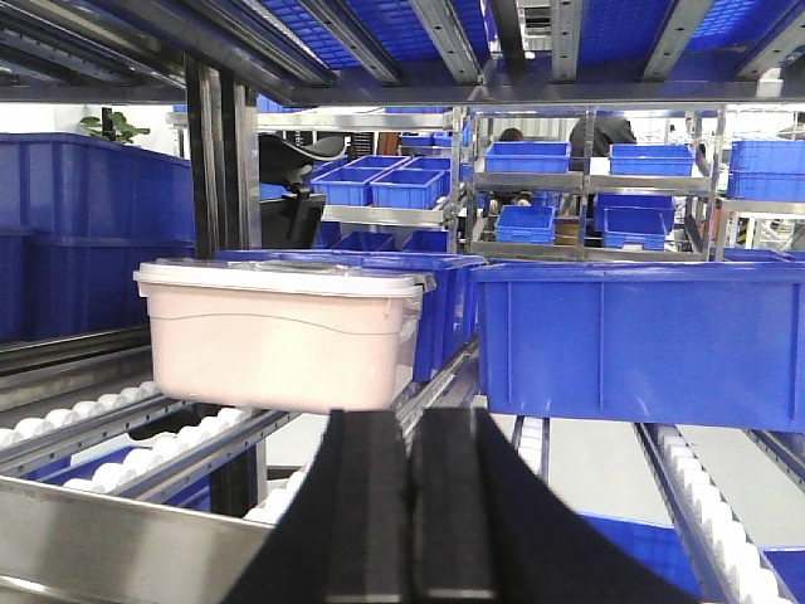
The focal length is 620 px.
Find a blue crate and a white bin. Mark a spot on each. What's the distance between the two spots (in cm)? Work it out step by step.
Blue crate: at (635, 341), depth ≈ 65.9 cm
White bin: at (278, 332), depth ≈ 63.7 cm
Offset in the image plane ≈ 37.2 cm
Depth offset = 65.9 - 63.7 = 2.2 cm
Total distance = sqrt(offset in the image plane^2 + depth offset^2) = sqrt(37.2^2 + 2.2^2) = 37.3 cm
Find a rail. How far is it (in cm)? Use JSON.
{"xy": [115, 542], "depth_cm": 37.5}
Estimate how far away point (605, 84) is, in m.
0.979
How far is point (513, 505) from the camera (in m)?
0.086
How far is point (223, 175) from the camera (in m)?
0.956
